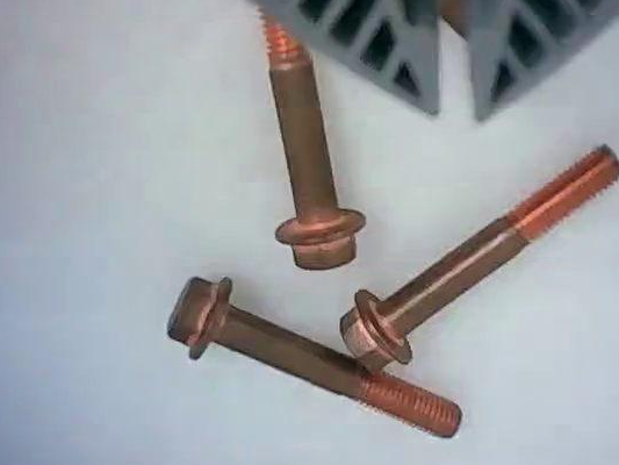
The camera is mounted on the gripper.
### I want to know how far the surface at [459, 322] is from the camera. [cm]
15.0 cm

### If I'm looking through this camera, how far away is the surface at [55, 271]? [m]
0.147 m

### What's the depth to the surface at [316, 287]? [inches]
5.8 in

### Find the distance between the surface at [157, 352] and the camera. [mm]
155 mm

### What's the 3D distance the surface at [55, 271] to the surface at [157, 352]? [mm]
37 mm

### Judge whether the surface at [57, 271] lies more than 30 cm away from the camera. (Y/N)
N

